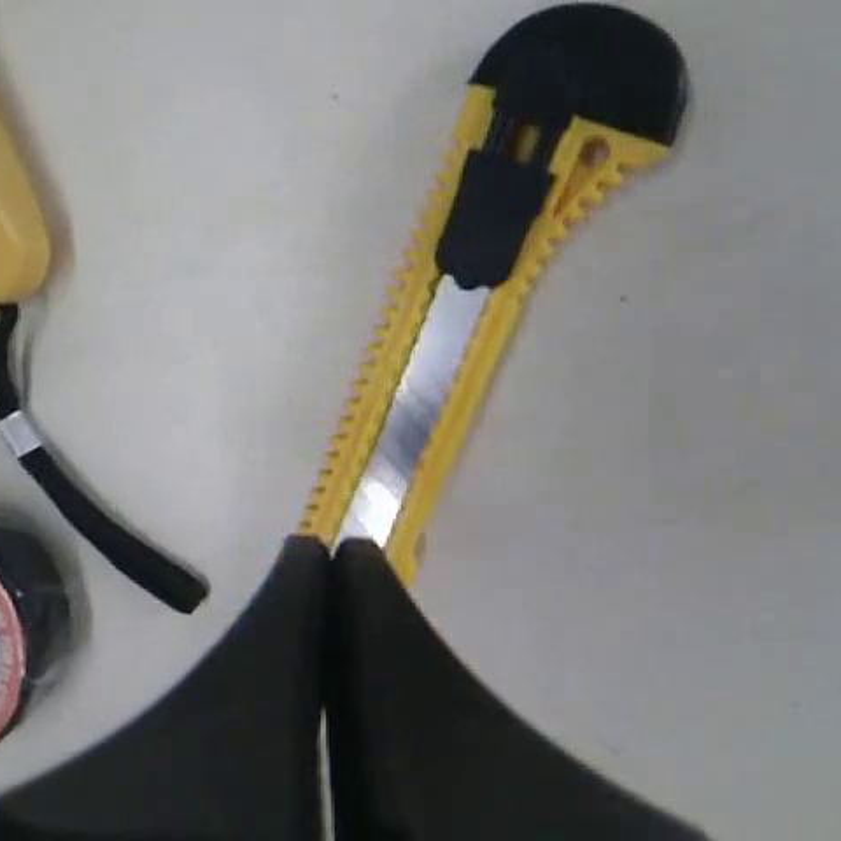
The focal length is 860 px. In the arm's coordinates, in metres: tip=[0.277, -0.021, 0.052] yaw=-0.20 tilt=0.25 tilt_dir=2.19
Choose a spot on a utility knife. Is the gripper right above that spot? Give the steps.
Utility knife: pixel (487, 296)
Spot straight below the gripper: (367, 499)
Error right in the picture ≈ 0.022 m
Error up in the picture ≈ 0.042 m
Picture right, in the arm's axes = (cos(yaw), sin(yaw)) = (cos(-0.20), sin(-0.20)) = (0.980, -0.199)
Picture up, in the arm's axes = (-sin(yaw), cos(yaw)) = (0.199, 0.980)
Move = error right × picture right + error up × picture up = 0.022 × (0.980, -0.199) + 0.042 × (0.199, 0.980) = (0.030, 0.037) m
Target = tip + move = (0.277, -0.021) + (0.030, 0.037) = (0.307, 0.016) m
Length of the move = √(0.030² + 0.037²) = 0.048 m
Lined up (within 0.02 m)? 0.048 ≥ 0.02, so no
